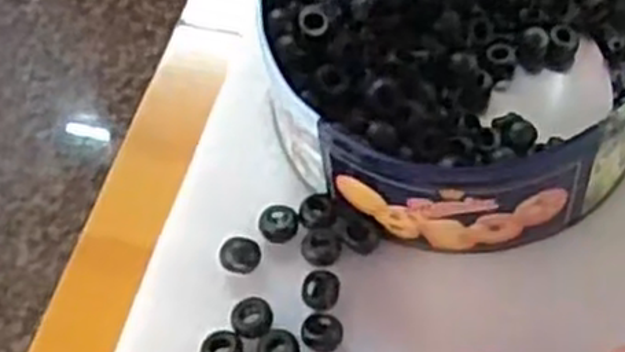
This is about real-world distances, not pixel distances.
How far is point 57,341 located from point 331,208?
0.13 meters

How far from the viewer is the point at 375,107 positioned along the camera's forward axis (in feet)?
1.40

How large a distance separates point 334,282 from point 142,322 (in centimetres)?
8.5

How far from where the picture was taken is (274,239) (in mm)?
445

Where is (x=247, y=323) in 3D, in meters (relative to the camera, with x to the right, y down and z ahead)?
(-0.027, 0.064, 0.419)

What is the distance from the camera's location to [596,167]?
0.41 m

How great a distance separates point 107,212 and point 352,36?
0.14 metres

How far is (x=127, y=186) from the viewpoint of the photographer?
1.578 ft

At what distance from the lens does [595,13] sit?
0.49 meters

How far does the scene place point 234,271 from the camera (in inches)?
17.24

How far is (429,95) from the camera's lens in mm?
446

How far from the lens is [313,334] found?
1.349ft

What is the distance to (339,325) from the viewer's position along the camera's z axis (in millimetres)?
410

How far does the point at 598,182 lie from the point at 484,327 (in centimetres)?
8.3

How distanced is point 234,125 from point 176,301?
10.0 centimetres

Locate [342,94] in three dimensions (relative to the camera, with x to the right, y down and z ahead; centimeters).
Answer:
(1.4, -3.6, 42.5)

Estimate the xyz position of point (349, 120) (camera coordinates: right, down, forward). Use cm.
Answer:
(1.6, -2.4, 41.8)

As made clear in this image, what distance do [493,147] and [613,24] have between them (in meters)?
0.11
